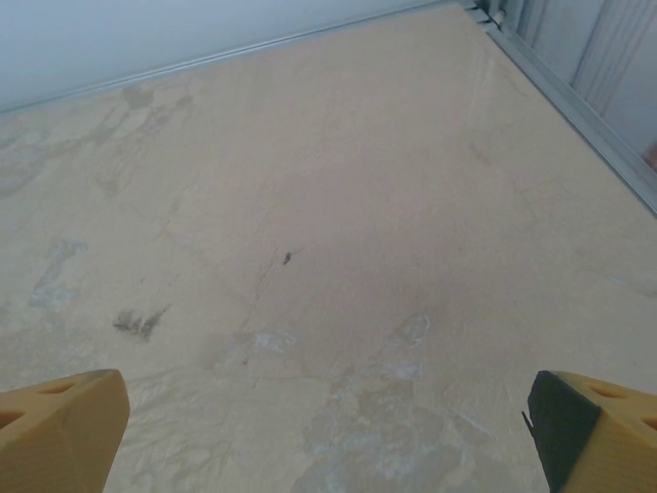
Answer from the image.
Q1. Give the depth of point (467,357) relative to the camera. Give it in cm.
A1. approx. 20.8 centimetres

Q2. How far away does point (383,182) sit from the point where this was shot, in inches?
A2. approx. 11.2 inches

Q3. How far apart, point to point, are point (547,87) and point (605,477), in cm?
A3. approx. 34.7 centimetres

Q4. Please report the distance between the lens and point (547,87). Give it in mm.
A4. approx. 338 millimetres

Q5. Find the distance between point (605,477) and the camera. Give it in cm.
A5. approx. 7.0 centimetres

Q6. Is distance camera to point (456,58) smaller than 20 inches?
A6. yes

